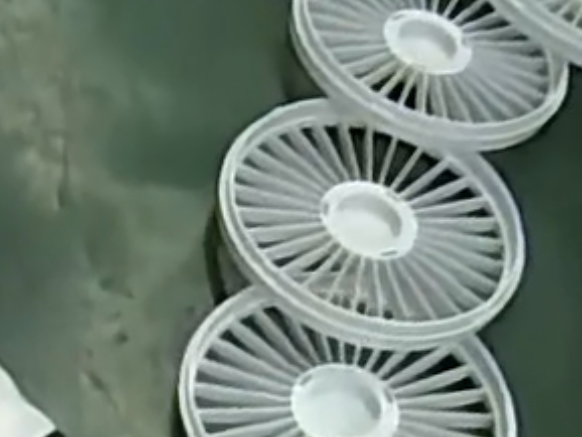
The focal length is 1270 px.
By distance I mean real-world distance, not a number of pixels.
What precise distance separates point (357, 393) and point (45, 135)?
4.98 inches

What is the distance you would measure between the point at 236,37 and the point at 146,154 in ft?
0.183

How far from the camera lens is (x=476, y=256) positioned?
38.3cm

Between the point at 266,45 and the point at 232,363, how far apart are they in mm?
117

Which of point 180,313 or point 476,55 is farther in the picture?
point 476,55

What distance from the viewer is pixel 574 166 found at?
0.424m

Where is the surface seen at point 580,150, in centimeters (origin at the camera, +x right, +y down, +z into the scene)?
(9.3, -2.2, 42.6)

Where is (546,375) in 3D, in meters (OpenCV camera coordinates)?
(0.077, 0.048, 0.395)

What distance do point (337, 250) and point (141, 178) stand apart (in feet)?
0.216

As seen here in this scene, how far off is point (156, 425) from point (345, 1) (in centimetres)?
15.6

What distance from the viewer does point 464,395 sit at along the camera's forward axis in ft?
1.182

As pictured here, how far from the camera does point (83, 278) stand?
0.365 meters

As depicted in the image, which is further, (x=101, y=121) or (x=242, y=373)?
(x=101, y=121)

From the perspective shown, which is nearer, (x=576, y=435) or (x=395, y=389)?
(x=395, y=389)

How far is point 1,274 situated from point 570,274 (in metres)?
0.179

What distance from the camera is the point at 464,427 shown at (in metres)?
0.354

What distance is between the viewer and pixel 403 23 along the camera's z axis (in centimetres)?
41.8

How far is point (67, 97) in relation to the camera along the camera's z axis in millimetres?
400

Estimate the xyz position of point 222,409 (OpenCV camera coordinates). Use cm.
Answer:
(-1.9, 5.2, 34.4)

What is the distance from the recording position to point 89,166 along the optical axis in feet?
1.274

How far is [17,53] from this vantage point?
404 millimetres
